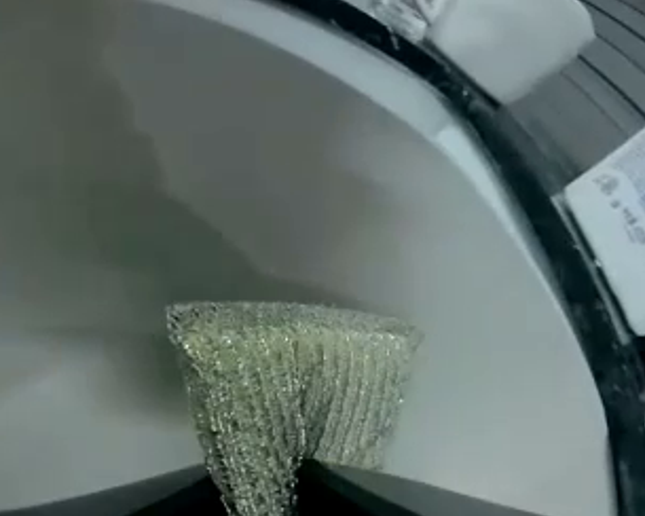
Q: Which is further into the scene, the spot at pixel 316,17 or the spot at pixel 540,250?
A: spot at pixel 316,17
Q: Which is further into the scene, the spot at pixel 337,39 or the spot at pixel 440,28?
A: spot at pixel 440,28
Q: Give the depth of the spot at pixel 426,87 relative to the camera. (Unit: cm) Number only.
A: 19.3
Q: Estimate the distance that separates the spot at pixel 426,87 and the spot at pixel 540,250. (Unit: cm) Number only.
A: 12.3
